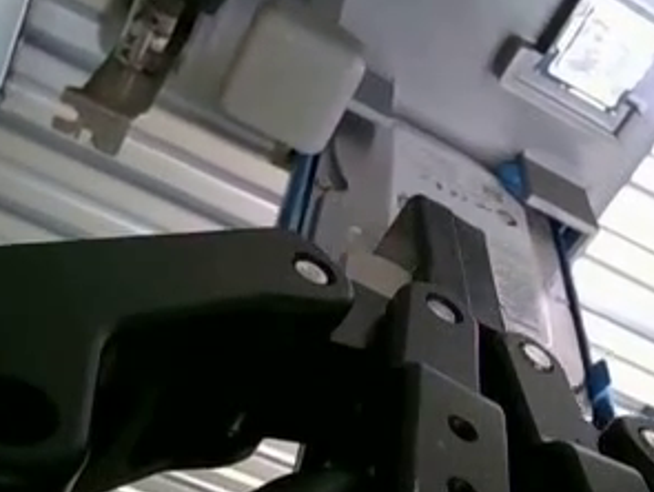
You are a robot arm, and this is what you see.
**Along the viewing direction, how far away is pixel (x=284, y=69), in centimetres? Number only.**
21.0

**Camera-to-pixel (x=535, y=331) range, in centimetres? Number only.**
27.2

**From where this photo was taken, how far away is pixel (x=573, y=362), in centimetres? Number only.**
26.7

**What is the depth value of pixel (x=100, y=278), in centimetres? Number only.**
9.1

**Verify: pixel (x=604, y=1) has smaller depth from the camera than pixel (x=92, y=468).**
No.

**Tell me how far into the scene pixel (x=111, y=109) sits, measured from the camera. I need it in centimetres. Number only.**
24.1

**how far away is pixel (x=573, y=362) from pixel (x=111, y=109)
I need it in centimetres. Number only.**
15.4

